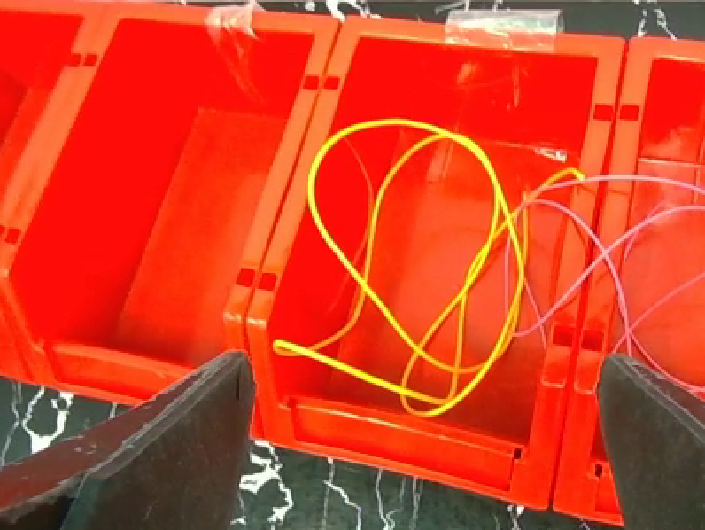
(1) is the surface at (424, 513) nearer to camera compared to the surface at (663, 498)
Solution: no
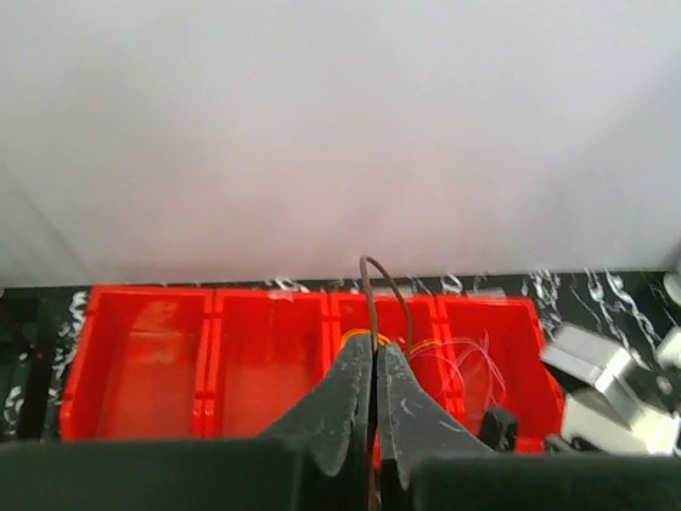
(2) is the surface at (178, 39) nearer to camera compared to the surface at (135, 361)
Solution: yes
